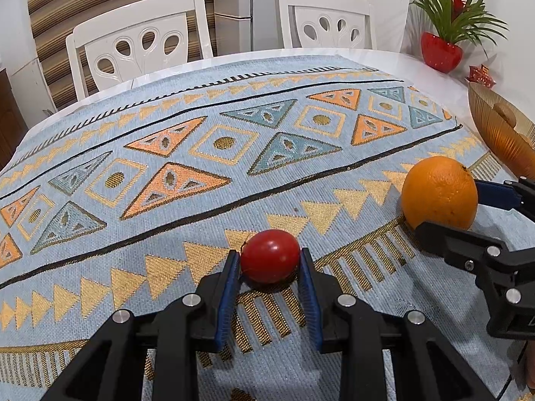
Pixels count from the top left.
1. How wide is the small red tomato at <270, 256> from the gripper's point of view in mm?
About 29 mm
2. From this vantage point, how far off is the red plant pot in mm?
About 482 mm
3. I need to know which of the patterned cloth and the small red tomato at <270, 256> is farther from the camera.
The patterned cloth
